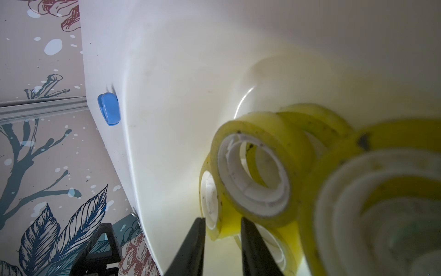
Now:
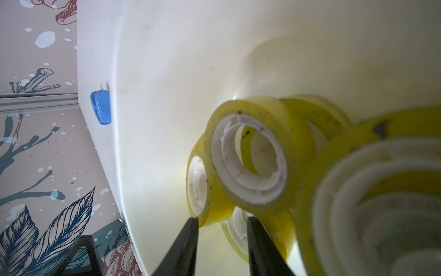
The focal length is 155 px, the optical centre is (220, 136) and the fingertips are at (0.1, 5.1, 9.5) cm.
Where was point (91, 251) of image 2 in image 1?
[111, 237]
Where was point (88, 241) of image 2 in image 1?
[108, 228]
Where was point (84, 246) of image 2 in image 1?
[105, 232]
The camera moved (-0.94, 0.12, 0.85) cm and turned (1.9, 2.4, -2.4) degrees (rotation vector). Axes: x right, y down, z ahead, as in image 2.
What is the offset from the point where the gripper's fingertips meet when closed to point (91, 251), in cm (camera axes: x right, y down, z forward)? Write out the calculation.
Match in image 1: (111, 237)
Lens distortion: small
Corrected for the turn = (111, 237) rotated by (-1.9, -2.4, 2.4) degrees = (94, 243)
Shift in y = 243 - 251 = -8 px, too small to triangulate
Depth by eye ≈ 23.6 cm
Right of the camera ≈ -19.8 cm
Down from the camera ≈ 16.4 cm
From the fingertips = (right, down, depth) - fingertips = (-19.8, 16.4, 23.6) - (0.1, 5.1, 9.5) = (-19.9, 11.3, 14.1) cm
Is that point where the fingertips would close? no
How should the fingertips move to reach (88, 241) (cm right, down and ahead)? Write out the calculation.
Match in image 1: (108, 228)
Lens distortion: small
Corrected for the turn = (108, 228) rotated by (-1.9, -2.4, 2.4) degrees = (91, 233)
Shift in y = 233 - 241 = -8 px, too small to triangulate
Depth by eye ≈ 23.2 cm
Right of the camera ≈ -20.0 cm
Down from the camera ≈ 14.8 cm
From the fingertips = (right, down, depth) - fingertips = (-20.0, 14.8, 23.2) - (0.1, 5.1, 9.5) = (-20.1, 9.7, 13.7) cm
Is that point where the fingertips would close? no
